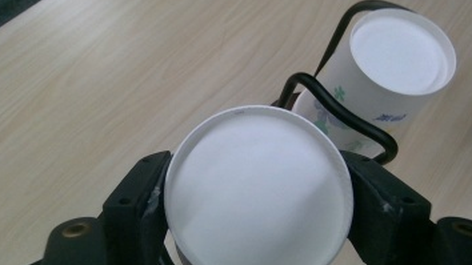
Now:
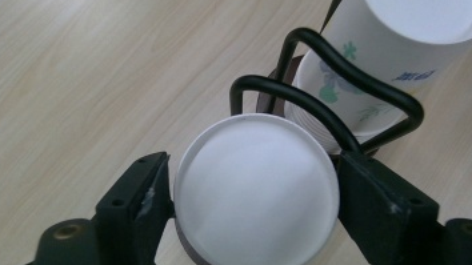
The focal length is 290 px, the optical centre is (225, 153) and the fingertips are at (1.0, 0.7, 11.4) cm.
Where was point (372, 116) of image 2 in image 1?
[357, 149]
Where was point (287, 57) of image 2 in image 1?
[287, 95]
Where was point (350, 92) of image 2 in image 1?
[338, 127]
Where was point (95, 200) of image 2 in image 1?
[101, 201]
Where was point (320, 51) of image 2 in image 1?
[316, 92]
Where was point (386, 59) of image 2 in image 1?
[368, 102]
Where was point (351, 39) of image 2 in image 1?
[340, 84]
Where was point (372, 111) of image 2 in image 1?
[357, 144]
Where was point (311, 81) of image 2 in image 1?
[306, 115]
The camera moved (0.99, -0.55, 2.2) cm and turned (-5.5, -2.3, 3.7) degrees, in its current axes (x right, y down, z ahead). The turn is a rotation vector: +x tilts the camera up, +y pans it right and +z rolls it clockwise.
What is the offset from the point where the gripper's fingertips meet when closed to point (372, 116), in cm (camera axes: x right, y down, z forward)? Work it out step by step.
Same point in image 1: (357, 149)
Lens distortion: small
With the camera's turn undone = (357, 149) rotated by (5.5, 2.3, -3.7) degrees = (371, 112)
Disparity in y = 112 - 116 = -4 px, too small to triangulate
Depth by eye ≈ 15.9 cm
Right of the camera = (x - centre x) * depth / focal length = (372 - 225) * 15.9 / 290 = 8.1 cm
Down from the camera = (y - centre y) * depth / focal length = (116 - 153) * 15.9 / 290 = -2.0 cm
Offset = (right, down, depth) - fingertips = (8.1, -2.0, 15.9) - (1.0, 0.7, 11.4) = (7.1, -2.7, 4.5) cm
Would closing now pinch that exact spot? no
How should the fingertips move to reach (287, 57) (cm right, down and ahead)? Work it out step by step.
Same point in image 1: (287, 95)
Lens distortion: small
With the camera's turn undone = (287, 95) rotated by (5.5, 2.3, -3.7) degrees = (296, 60)
Disparity in x = 296 - 287 = 9 px, too small to triangulate
Depth by eye ≈ 14.6 cm
Right of the camera = (x - centre x) * depth / focal length = (287 - 225) * 14.6 / 290 = 3.1 cm
Down from the camera = (y - centre y) * depth / focal length = (57 - 153) * 14.6 / 290 = -4.8 cm
Offset = (right, down, depth) - fingertips = (3.1, -4.8, 14.6) - (1.0, 0.7, 11.4) = (2.1, -5.5, 3.2) cm
Would closing now pinch that exact spot? no
